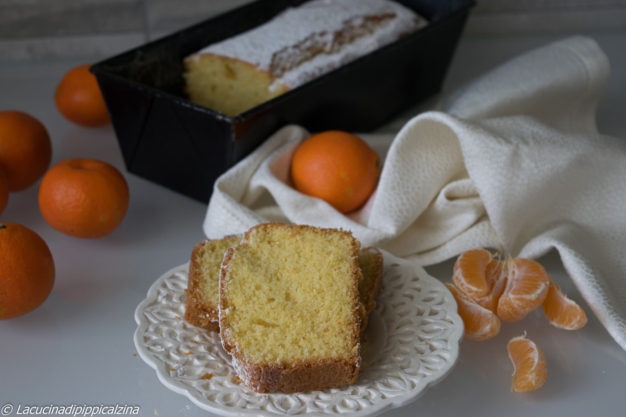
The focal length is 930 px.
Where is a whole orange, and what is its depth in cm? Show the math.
Location: (83, 198)
Opposite edges: (38, 192), (127, 203)
Size in pixels = √((127 − 38)² + (203 − 192)²) = 90 px
Actual size ≈ 6.2 cm
Depth = focal length × actual size ÷ size in pixels = 930 × 6.2 ÷ 90 = 64.1 cm
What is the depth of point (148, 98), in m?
0.670
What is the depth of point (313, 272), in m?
0.562
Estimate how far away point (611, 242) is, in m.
0.651
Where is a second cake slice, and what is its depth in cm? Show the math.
Location: (291, 308)
Opposite edges: (286, 225), (295, 390)
Size in pixels = √((295 − 286)² + (390 − 225)²) = 165 px
Actual size ≈ 9.7 cm
Depth = focal length × actual size ÷ size in pixels = 930 × 9.7 ÷ 165 = 54.7 cm
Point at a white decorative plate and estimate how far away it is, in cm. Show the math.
Location: (385, 351)
Opposite edges: (142, 356), (457, 343)
Size in pixels = √((457 − 142)² + (356 − 343)²) = 315 px
Actual size ≈ 18.3 cm
Depth = focal length × actual size ÷ size in pixels = 930 × 18.3 ÷ 315 = 54.0 cm
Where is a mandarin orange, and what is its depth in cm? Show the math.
Location: (336, 169)
Opposite edges: (293, 156), (376, 181)
Size in pixels = √((376 − 293)² + (181 − 156)²) = 87 px
Actual size ≈ 6.2 cm
Depth = focal length × actual size ÷ size in pixels = 930 × 6.2 ÷ 87 = 66.3 cm
